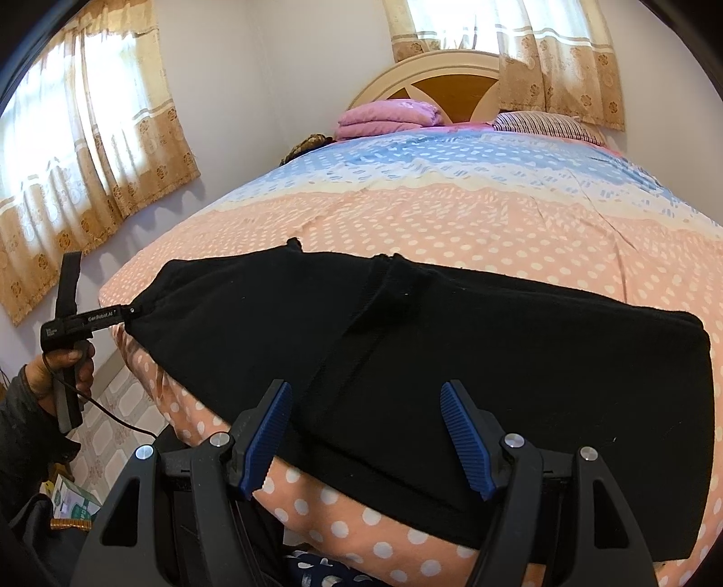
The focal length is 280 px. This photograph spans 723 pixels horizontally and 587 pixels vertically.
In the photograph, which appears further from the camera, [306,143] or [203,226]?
[306,143]

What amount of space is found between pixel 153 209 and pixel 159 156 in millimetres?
331

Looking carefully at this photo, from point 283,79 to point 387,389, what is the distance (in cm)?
257.1

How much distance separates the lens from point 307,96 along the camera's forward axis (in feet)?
5.533

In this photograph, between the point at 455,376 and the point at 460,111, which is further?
the point at 460,111

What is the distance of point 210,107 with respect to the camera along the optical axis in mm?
1302

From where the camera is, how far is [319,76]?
5.044ft

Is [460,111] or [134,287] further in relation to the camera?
[460,111]

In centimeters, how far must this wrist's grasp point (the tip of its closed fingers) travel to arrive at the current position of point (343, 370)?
2.4

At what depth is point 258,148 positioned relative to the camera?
1.794 m

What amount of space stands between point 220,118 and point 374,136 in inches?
45.37

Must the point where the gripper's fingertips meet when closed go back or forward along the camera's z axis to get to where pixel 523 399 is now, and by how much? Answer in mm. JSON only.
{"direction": "back", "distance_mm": 22}

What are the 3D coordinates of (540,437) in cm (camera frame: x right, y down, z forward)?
(7.5, 5.4, 9.3)

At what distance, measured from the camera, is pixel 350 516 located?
0.106 m

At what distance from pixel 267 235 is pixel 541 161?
629 mm

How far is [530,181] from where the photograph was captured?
38.6cm

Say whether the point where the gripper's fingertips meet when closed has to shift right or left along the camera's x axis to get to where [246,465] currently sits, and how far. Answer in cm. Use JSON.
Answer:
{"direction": "left", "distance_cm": 3.4}

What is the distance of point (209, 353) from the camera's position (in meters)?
0.194

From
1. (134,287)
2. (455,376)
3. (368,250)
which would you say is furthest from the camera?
(134,287)

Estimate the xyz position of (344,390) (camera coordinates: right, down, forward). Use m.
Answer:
(-0.011, 0.041, 0.141)

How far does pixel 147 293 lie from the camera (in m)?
0.305

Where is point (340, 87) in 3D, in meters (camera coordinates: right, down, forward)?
(-0.177, -1.649, 1.551)

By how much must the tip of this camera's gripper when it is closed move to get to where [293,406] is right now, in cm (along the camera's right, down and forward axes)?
(-4.0, 1.5, 1.4)

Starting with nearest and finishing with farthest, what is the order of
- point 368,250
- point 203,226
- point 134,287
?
1. point 368,250
2. point 134,287
3. point 203,226

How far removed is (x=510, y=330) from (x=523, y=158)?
2.086 ft

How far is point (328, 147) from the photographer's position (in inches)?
50.16

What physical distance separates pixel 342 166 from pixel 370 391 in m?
0.698
